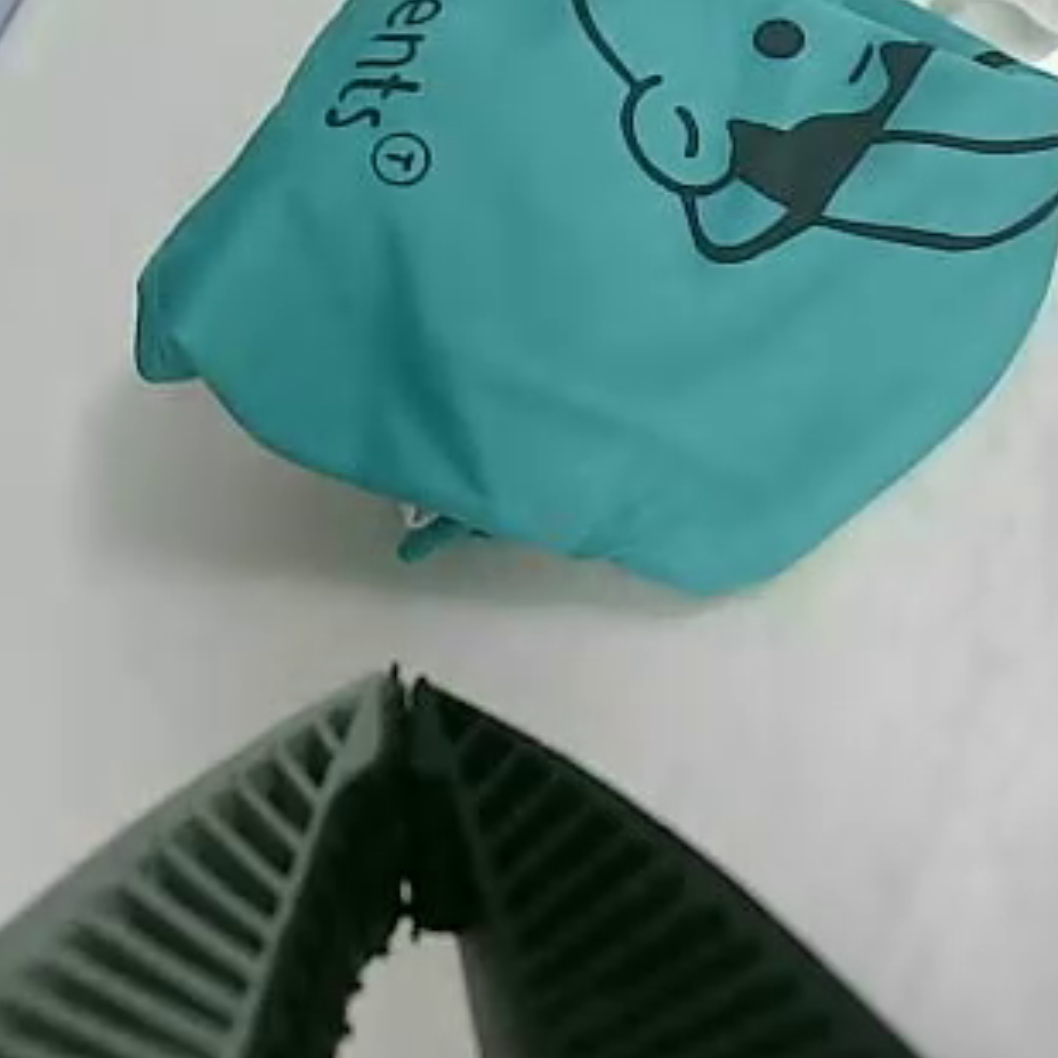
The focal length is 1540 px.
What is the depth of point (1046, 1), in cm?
31.9
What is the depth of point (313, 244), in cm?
31.0
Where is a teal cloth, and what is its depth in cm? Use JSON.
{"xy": [635, 234], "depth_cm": 30.8}
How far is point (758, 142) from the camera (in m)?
0.313
